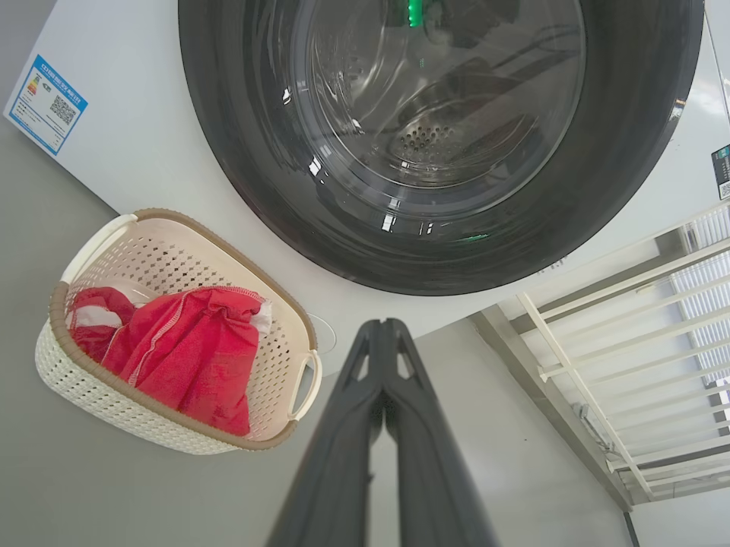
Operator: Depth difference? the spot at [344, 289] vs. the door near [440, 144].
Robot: roughly 0.119 m
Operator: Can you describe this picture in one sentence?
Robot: A gripper points toward a white front-loading washing machine with a round dark door, next to a basket holding red fabric and a white railing off to the side.
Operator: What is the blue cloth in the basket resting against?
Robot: The cloth in the basket is mostly red, not blue, and it rests against the inside of the basket.
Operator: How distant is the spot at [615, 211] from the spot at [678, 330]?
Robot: roughly 1.522 m
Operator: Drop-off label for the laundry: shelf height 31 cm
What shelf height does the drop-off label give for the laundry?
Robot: The label gives a shelf height of 31 cm.
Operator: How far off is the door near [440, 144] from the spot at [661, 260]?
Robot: roughly 1.456 m
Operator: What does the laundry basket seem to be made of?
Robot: Woven-look plastic
